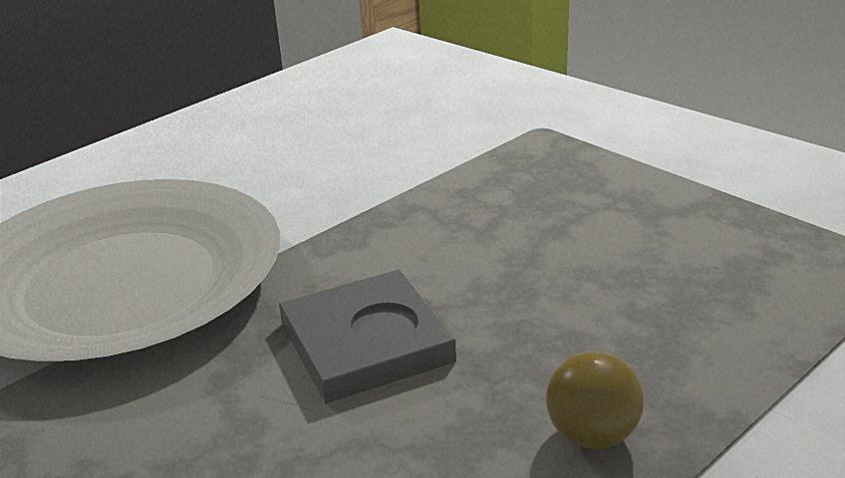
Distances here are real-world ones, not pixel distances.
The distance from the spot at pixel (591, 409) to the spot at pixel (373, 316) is 134 mm.
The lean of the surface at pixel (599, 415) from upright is 23°.
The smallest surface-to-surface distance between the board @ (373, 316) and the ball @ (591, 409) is 57 mm.
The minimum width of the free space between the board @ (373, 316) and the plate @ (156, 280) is 14 mm.
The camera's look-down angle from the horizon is 31°.
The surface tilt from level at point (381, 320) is 0°.
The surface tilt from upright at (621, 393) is 41°.
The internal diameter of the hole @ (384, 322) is 33 mm.
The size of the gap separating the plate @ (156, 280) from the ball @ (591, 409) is 161 mm.
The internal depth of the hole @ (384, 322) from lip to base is 4 mm.
